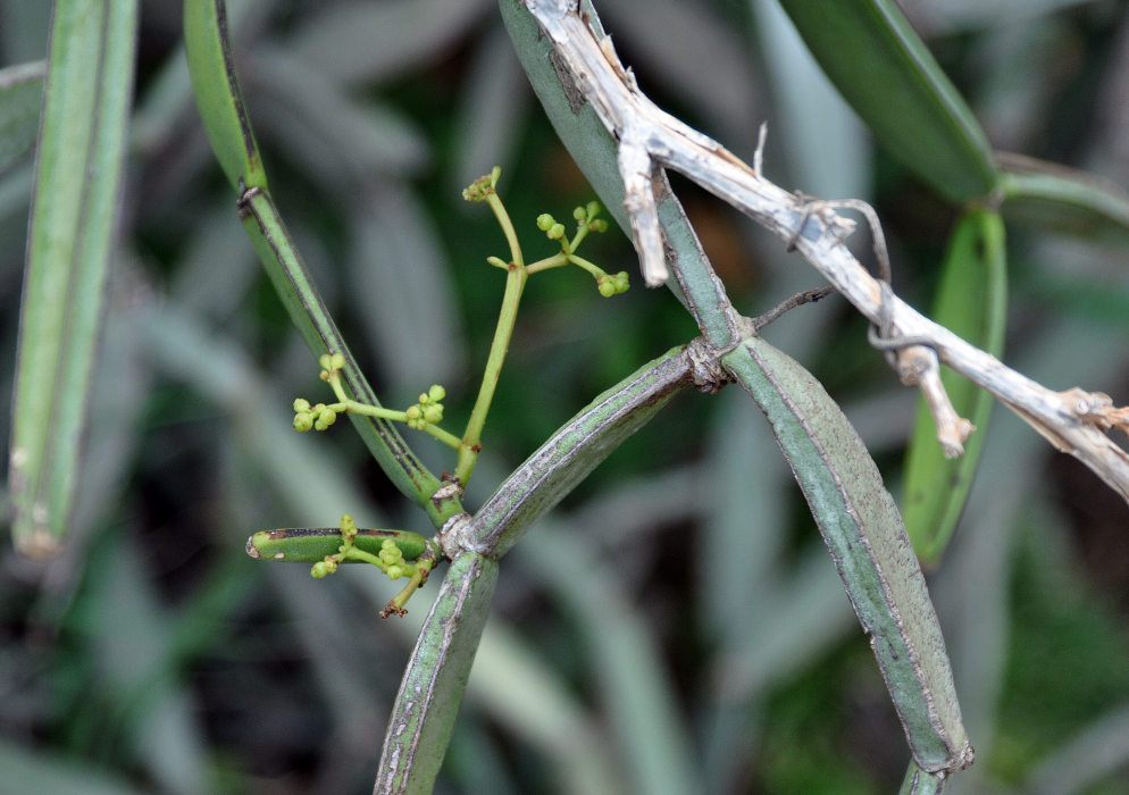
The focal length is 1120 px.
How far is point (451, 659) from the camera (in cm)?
19.4
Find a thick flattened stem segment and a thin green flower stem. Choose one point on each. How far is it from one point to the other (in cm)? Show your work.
Thick flattened stem segment: pixel (861, 549), depth: about 18.4 cm
Thin green flower stem: pixel (495, 346), depth: about 20.0 cm
Gap across the image: about 7.0 cm
Depth gap = 20.0 - 18.4 = 1.6 cm
Distance = sqrt(gap across the image^2 + depth gap^2) = sqrt(7.0^2 + 1.6^2) = 7.2 cm
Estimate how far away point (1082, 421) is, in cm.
18.5
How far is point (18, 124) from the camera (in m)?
0.251
